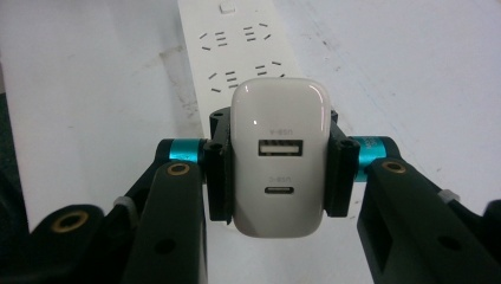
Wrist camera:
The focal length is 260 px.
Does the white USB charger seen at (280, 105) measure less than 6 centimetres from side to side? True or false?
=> True.
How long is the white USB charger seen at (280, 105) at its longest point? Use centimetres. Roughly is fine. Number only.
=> 6
